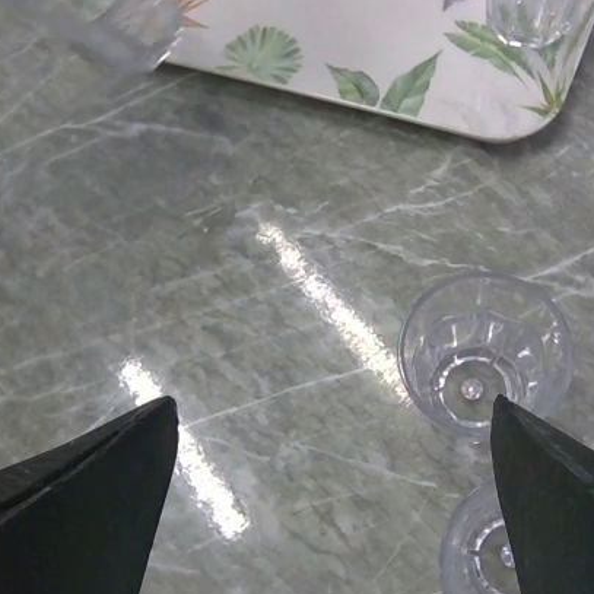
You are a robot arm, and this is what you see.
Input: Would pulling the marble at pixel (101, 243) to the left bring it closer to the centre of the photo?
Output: No
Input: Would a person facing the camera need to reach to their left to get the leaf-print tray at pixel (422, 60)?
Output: Yes
